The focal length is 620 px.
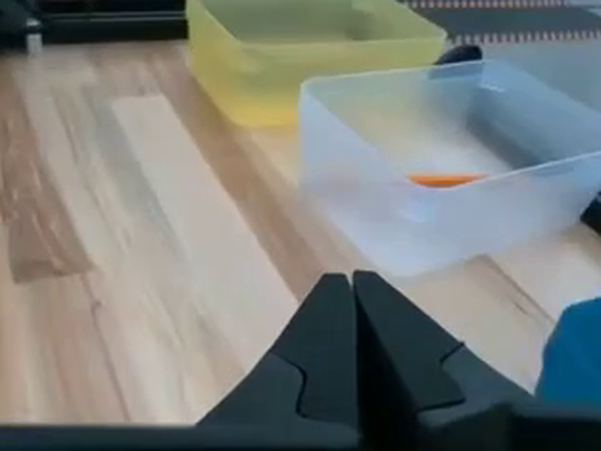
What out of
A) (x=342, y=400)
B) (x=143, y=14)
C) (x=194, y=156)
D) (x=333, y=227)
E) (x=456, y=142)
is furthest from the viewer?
(x=143, y=14)

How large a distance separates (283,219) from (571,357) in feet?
0.622

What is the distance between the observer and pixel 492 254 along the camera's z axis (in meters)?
0.387

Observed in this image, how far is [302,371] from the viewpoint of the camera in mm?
71

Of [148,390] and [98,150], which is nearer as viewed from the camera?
[148,390]

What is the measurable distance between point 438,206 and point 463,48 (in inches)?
11.40

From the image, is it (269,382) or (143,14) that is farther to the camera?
(143,14)

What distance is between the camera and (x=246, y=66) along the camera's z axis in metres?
0.432

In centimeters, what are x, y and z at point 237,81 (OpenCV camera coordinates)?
(-4.6, -10.4, 44.5)

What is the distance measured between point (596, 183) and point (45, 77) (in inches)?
15.92

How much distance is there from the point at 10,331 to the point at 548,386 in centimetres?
23.1

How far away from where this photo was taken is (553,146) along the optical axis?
44.5cm

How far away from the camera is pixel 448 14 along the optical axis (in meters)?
3.612

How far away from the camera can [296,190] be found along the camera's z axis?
40.8cm

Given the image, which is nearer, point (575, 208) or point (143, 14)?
point (575, 208)

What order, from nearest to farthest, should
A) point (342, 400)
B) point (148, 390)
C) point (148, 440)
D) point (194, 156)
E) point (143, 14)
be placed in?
point (148, 440) < point (342, 400) < point (148, 390) < point (194, 156) < point (143, 14)

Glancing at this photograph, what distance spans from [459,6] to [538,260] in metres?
3.719

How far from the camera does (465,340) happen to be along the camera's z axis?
1.066 feet

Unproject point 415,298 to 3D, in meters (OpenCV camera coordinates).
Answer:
(0.062, 0.039, 0.344)

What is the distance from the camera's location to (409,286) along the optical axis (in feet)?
1.152

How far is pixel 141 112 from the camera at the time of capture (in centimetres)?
45.5

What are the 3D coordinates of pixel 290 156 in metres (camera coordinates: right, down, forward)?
(-0.007, -0.049, 0.440)

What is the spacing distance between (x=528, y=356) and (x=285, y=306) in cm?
12.7
